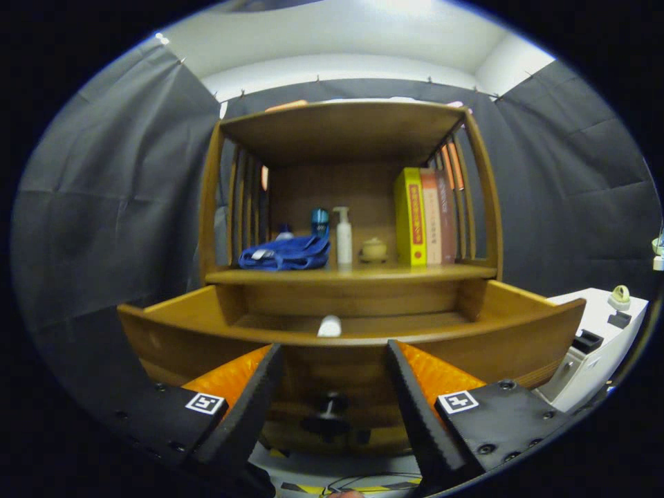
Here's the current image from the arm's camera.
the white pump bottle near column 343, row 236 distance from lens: 69.3cm
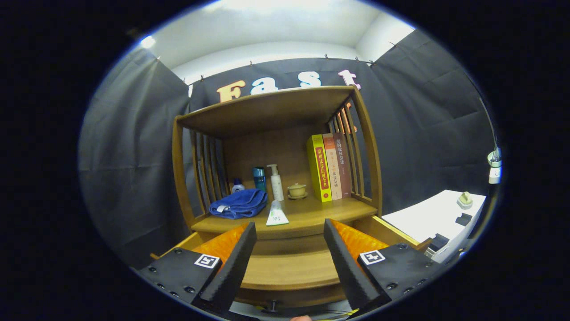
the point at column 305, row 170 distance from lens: 64.0cm
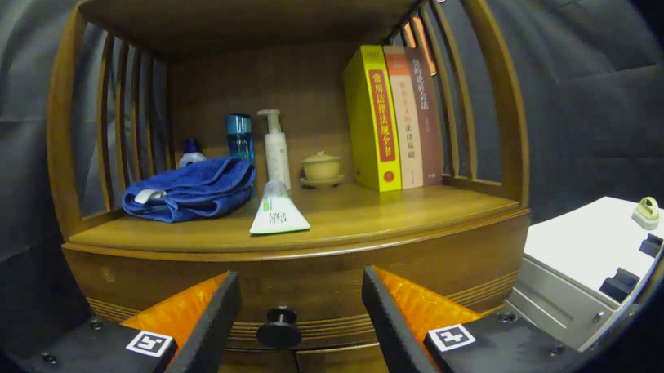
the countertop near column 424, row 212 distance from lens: 27.2cm
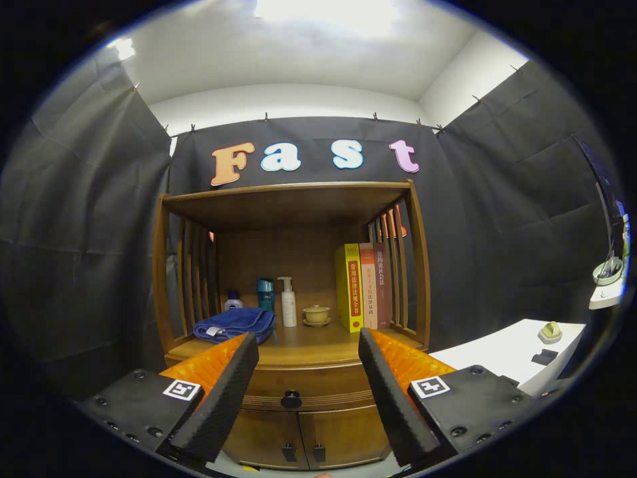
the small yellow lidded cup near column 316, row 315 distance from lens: 65.3cm
